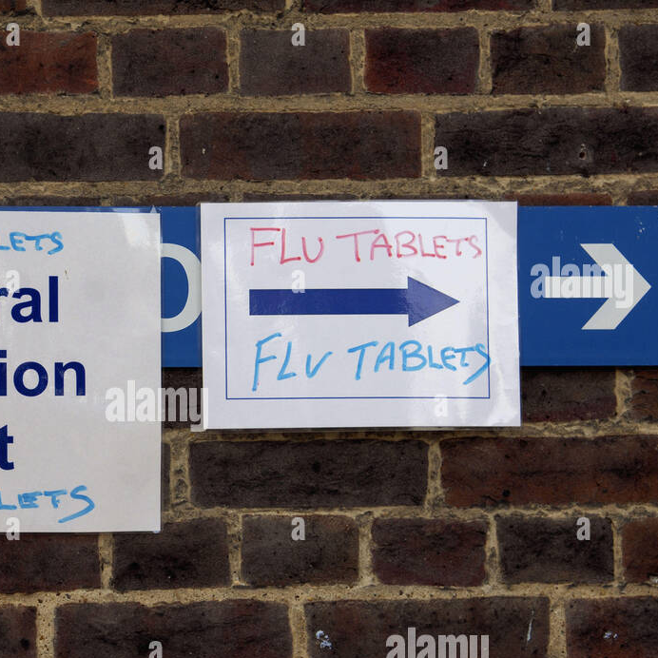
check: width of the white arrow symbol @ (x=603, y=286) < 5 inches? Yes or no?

yes

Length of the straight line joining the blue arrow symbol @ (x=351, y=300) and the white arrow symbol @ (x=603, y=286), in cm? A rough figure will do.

That's roughly 23 centimetres.

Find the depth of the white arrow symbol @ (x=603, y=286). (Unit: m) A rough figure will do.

Its depth is about 1.28 metres.

